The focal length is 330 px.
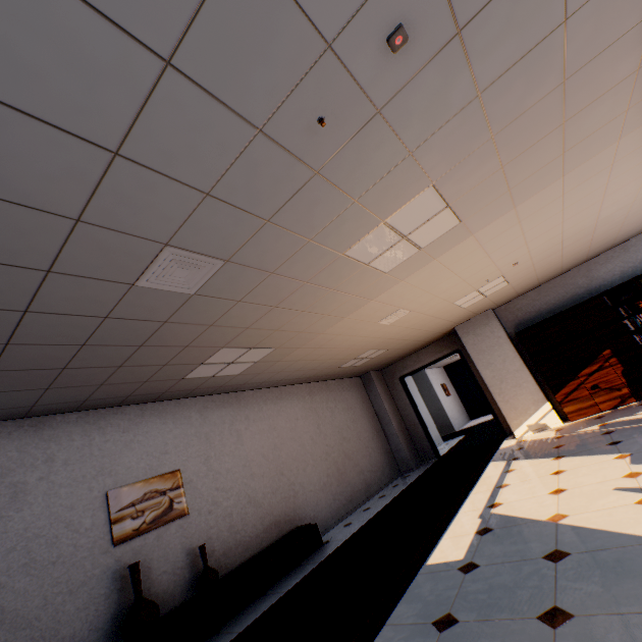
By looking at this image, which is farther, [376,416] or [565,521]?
[376,416]

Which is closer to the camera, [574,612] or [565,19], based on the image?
[565,19]

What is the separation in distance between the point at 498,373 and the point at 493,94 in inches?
287

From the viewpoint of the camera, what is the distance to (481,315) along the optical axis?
27.4ft

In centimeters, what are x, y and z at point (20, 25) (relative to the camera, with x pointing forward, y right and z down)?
(109, -100, -98)

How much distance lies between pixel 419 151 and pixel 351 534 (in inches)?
228

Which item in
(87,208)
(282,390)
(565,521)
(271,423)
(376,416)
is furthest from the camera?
(376,416)

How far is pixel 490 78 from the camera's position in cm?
197

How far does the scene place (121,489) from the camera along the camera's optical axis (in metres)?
4.21

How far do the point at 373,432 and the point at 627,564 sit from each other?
23.8 ft

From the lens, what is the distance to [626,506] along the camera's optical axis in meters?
2.90

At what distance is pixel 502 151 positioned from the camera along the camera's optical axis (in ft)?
8.69

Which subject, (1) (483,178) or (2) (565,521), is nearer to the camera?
(1) (483,178)

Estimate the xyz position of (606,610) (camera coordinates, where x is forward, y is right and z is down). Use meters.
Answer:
(1.90, 1.68, 1.70)

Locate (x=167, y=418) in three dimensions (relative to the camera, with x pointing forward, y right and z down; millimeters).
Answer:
(5132, -2406, 1530)

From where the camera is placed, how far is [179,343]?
11.9ft

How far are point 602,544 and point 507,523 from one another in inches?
44.6

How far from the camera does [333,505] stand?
6769 millimetres

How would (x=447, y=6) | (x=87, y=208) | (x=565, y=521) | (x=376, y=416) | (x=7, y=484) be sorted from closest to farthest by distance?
(x=447, y=6), (x=87, y=208), (x=565, y=521), (x=7, y=484), (x=376, y=416)

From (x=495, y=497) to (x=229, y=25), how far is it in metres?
5.51

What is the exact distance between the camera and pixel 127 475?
436 cm

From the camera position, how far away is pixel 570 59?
2058 millimetres

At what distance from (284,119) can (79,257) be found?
1507 mm
